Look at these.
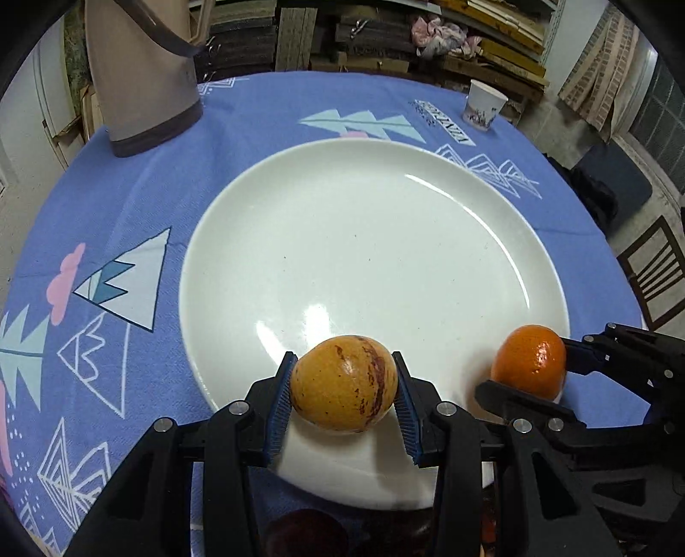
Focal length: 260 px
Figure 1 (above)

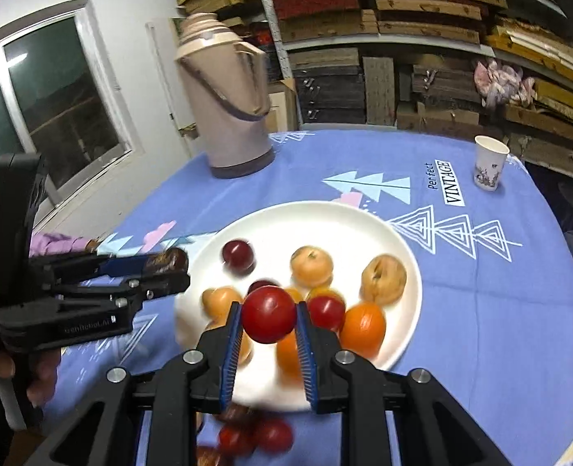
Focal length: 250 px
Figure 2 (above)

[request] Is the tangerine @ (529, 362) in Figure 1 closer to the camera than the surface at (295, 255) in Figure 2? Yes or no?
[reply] Yes.
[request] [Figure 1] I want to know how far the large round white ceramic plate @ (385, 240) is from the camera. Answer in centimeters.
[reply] 18.6
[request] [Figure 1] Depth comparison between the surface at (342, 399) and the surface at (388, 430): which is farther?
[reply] surface at (388, 430)
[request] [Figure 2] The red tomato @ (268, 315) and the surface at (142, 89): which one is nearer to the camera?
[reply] red tomato @ (268, 315)
